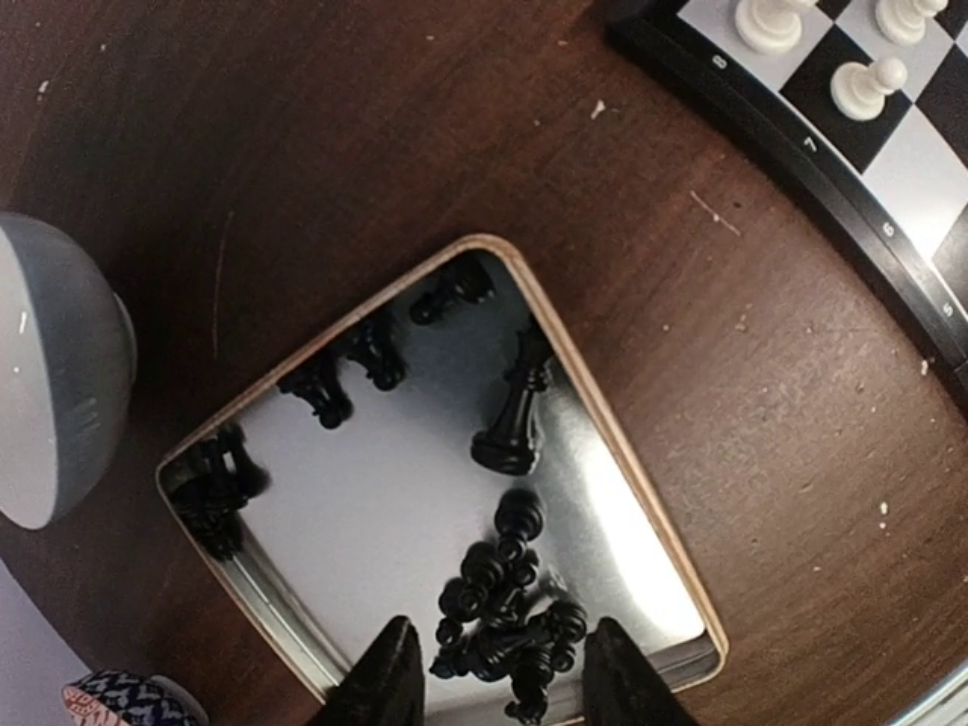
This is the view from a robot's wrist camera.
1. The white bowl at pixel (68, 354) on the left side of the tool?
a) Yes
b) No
a)
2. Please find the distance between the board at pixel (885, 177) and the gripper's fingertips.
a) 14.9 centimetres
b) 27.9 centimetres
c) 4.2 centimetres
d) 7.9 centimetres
a)
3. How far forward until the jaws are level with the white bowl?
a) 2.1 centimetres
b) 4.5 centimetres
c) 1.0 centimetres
b)
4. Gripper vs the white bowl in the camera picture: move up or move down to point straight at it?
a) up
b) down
a)
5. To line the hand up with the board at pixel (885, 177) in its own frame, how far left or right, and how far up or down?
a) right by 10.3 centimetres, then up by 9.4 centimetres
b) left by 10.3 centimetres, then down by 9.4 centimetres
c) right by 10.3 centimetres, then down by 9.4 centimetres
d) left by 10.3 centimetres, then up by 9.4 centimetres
a)
